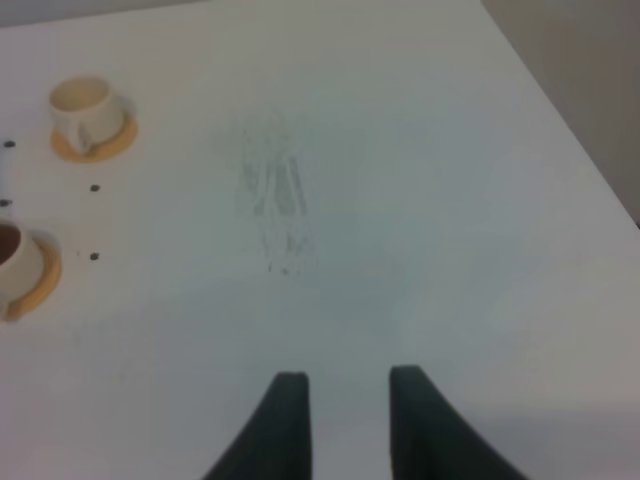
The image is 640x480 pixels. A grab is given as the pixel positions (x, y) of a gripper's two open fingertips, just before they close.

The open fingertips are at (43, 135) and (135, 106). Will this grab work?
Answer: Yes

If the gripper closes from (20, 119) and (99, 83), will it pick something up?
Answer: No

